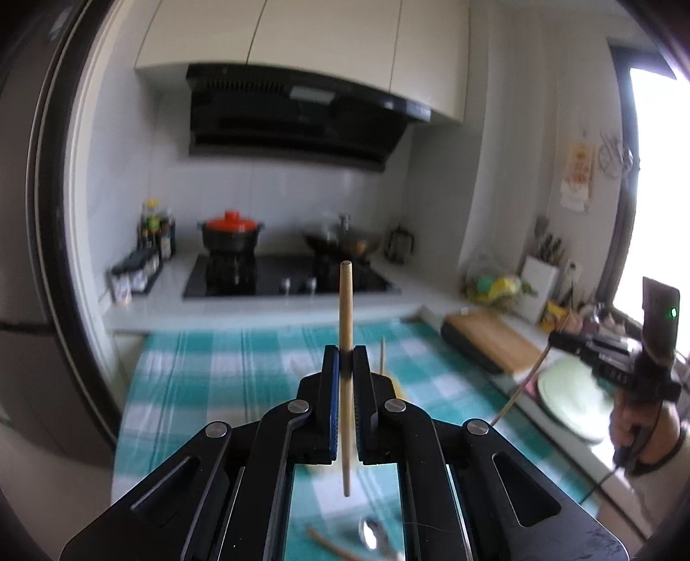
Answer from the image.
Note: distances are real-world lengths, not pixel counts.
Q: If I drew a straight line from pixel (390, 173) to pixel (526, 237), how long would it be?
A: 0.753 metres
Q: From where the camera is, is pixel (497, 310) the more distant one compared to pixel (535, 404)? Return a boolean.
A: true
Q: Estimate depth: pixel (456, 189).
A: 1.008 metres
Q: From where the camera stands, is pixel (328, 165) or pixel (526, 237) closer?
A: pixel (526, 237)
Q: How far away does pixel (390, 173) sit from the point where this was shot?
A: 1.294 metres
Q: Depth estimate for pixel (458, 256), please.
A: 1.028 metres
